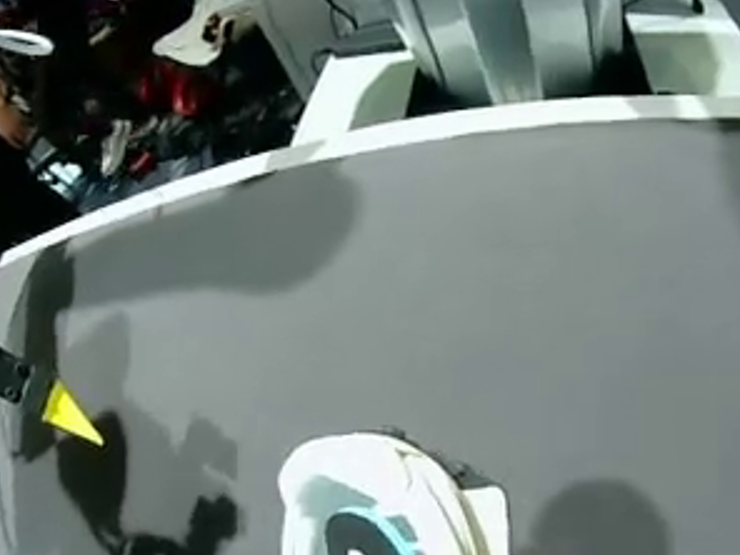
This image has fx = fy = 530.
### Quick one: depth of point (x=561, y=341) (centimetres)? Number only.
29.4

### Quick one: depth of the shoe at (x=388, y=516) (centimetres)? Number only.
18.5

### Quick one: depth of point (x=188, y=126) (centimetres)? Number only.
226.6

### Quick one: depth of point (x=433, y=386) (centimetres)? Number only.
31.1

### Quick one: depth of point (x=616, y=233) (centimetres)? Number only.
32.2

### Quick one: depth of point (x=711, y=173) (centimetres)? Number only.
32.0

